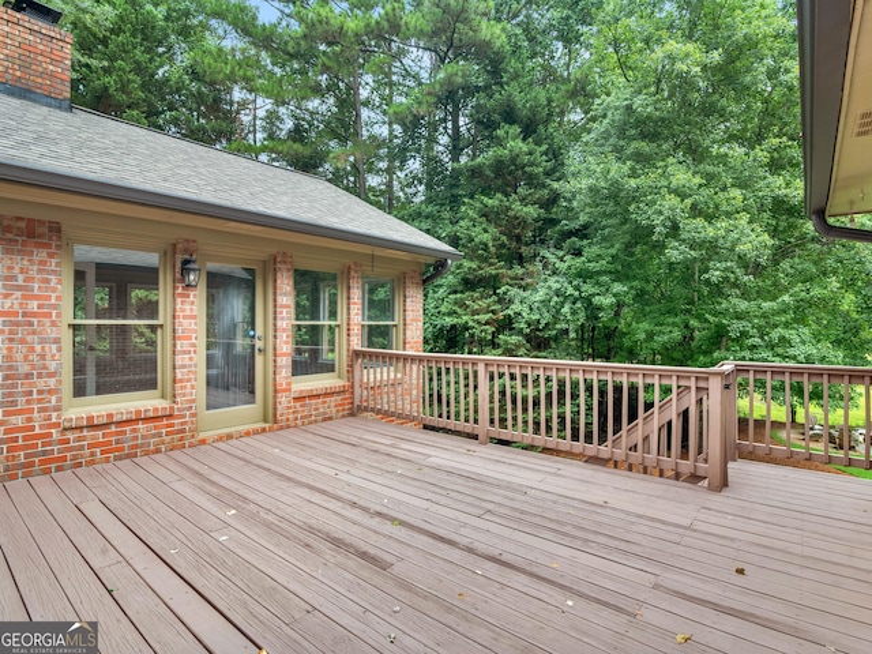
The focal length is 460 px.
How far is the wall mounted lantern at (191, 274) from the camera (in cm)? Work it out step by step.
Edge pixels: (190, 257), (190, 287)
Actual size ≈ 28.7 cm
Apparent size = 287 - 257 = 30 px
Depth = focal length × actual size / apparent size = 460 × 28.7 / 30 = 440.1 cm
